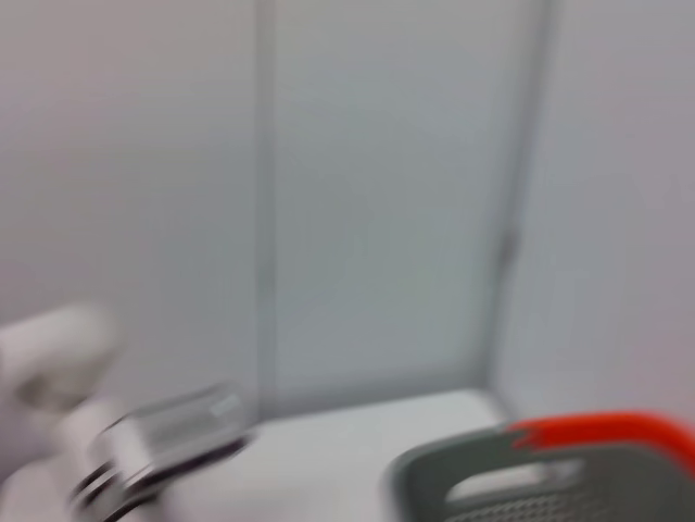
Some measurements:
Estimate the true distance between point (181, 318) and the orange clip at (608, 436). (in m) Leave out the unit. 0.460
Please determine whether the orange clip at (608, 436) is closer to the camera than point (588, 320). yes
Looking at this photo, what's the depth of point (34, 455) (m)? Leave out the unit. 0.775
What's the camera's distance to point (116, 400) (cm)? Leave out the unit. 77.0
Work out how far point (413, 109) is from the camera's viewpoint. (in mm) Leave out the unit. 708
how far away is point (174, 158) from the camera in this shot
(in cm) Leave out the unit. 66.4
